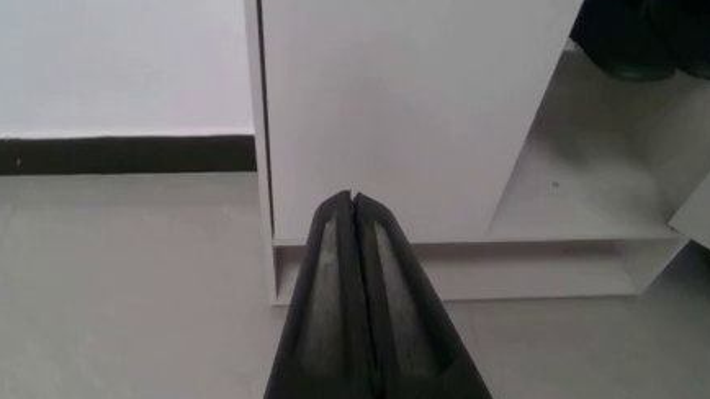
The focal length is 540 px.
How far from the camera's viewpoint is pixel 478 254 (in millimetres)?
804

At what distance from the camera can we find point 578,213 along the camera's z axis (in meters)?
0.70

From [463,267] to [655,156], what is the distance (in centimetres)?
29.0

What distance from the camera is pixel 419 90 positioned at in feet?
1.62

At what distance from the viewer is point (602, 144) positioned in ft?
2.56

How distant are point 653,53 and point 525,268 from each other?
0.37 m

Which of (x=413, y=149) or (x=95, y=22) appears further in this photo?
(x=95, y=22)

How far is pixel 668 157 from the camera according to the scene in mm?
723

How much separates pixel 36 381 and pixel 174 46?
1.565 ft

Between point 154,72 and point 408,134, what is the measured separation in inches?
16.47

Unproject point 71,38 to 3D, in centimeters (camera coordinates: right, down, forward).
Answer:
(-38.2, -21.7, 69.7)

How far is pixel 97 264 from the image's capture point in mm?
743

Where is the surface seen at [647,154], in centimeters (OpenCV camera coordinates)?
(39.2, -6.0, 76.1)

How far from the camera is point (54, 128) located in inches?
30.86

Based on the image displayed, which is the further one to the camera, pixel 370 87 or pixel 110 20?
pixel 110 20

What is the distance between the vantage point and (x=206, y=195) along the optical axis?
2.755ft

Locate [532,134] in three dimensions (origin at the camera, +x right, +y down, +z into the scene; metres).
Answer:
(0.247, -0.090, 0.782)

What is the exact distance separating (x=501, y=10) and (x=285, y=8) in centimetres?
17.2

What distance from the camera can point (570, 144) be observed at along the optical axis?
77.8 cm

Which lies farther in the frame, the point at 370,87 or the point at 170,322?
the point at 170,322

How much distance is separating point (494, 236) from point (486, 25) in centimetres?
29.1

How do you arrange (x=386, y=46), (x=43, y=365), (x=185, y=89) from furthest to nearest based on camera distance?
1. (x=185, y=89)
2. (x=43, y=365)
3. (x=386, y=46)

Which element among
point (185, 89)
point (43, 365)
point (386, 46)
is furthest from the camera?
point (185, 89)
